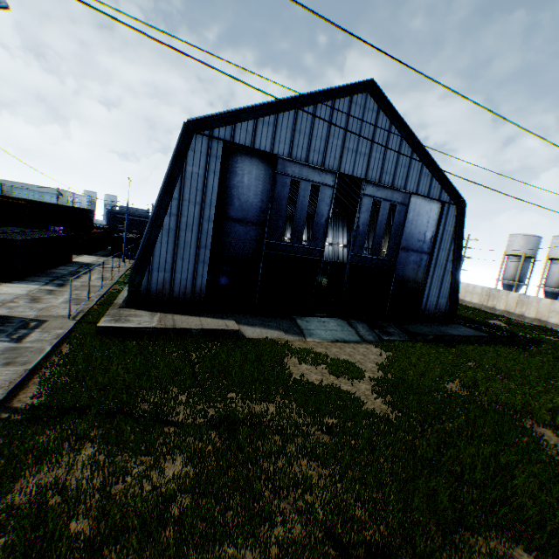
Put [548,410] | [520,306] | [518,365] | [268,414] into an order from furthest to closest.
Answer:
[520,306] → [518,365] → [548,410] → [268,414]

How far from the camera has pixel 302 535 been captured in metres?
5.69

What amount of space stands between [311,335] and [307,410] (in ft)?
27.4

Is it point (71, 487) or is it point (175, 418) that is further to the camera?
point (175, 418)

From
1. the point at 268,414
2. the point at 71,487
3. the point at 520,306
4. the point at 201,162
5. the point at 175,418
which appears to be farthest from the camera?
the point at 520,306

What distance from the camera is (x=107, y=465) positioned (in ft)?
20.0

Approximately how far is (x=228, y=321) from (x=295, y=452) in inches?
380

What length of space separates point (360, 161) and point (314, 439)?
61.1ft

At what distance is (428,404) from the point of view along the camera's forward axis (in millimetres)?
11812

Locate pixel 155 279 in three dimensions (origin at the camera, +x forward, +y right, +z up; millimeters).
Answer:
(16859, -7455, -26)

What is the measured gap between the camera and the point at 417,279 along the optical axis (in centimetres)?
2436

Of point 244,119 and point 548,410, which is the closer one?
point 548,410

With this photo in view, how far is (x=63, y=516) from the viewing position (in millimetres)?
5086

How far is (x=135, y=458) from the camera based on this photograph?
22.5ft

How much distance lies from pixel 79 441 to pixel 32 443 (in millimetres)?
942

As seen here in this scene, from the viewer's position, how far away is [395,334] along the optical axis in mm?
20969

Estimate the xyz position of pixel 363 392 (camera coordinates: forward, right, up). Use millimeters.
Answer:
(12102, 3649, -4897)

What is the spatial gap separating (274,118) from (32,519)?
19.6 meters

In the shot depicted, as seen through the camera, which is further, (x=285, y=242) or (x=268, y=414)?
(x=285, y=242)

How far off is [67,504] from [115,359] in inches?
242

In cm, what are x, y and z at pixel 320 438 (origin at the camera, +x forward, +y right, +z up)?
(879, 128, -499)

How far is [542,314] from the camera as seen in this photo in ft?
118

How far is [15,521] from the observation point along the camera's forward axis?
5.21m
